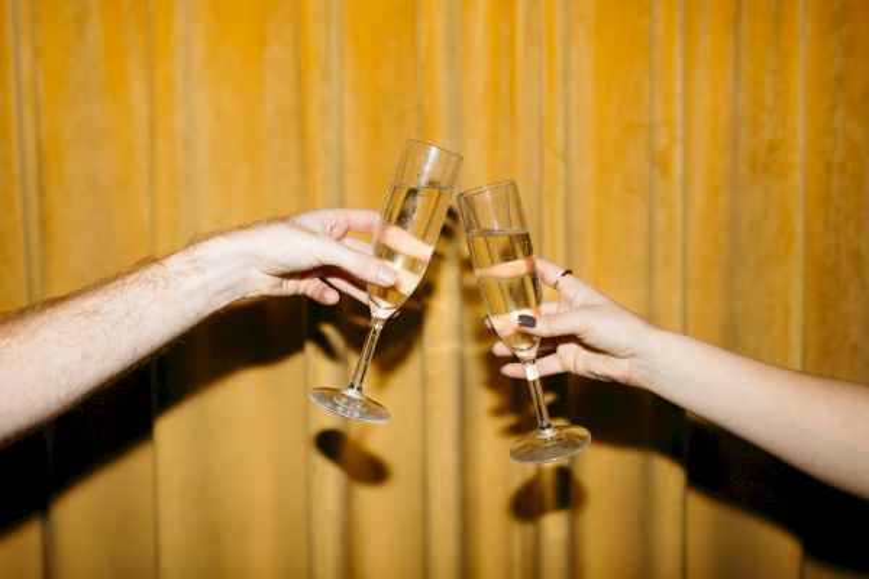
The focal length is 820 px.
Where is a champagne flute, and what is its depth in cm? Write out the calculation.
Location: (406, 255)
Edge pixels: (348, 417), (438, 148)
Size in the image = sqrt((438 - 348)^2 + (417 - 148)^2) = 284 px
True size ≈ 21.0 cm
Depth = focal length * true size / size in the image = 820 * 21.0 / 284 = 60.6 cm
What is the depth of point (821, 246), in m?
0.862
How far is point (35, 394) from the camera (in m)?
0.607
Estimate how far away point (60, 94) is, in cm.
76.4
